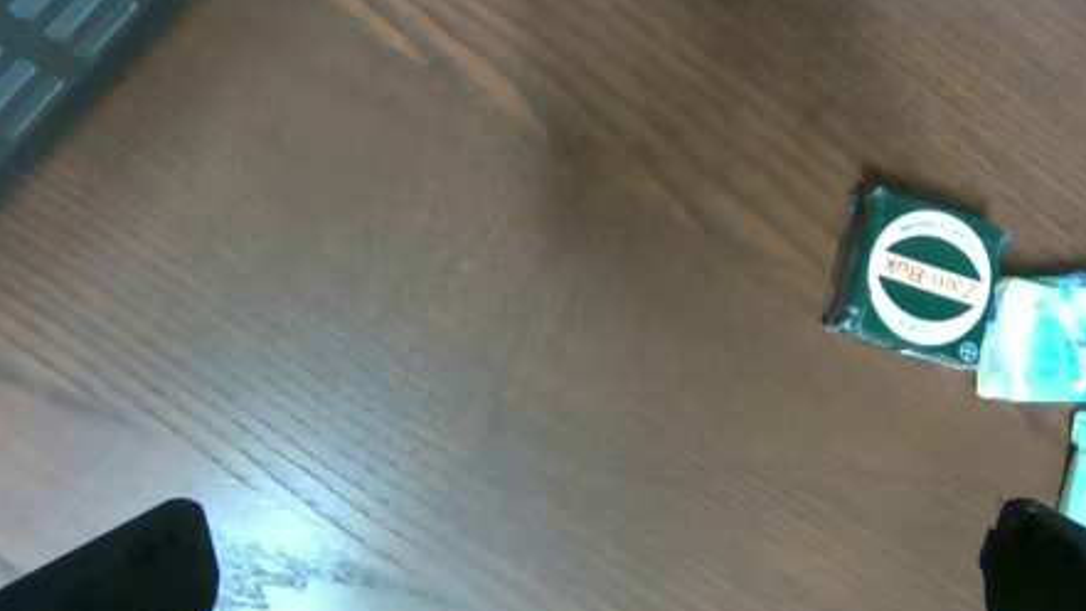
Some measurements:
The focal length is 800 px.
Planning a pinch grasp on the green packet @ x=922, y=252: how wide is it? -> Probably around 6.4 centimeters.
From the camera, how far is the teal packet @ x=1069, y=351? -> I'd estimate 33.2 centimeters.
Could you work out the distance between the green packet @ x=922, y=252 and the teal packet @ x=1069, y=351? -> Somewhere around 7.5 centimeters.
